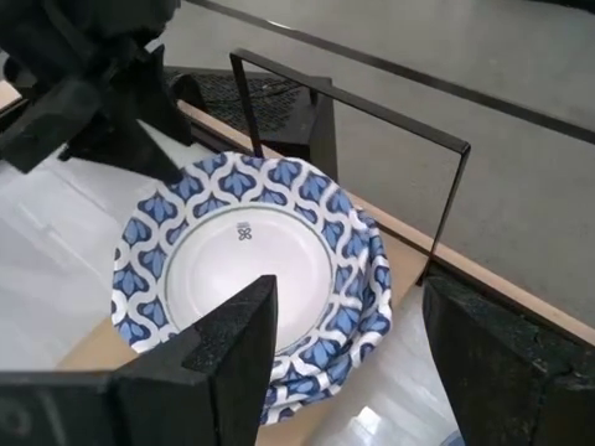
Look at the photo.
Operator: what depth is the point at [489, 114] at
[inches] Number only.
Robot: 65.0
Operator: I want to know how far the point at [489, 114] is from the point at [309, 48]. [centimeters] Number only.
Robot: 98.5
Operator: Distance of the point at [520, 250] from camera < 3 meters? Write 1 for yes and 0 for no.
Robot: 1
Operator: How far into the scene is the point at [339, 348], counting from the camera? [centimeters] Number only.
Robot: 25.3
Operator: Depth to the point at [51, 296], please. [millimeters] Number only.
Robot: 421
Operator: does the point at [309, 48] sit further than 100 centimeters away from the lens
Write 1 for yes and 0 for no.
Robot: 1
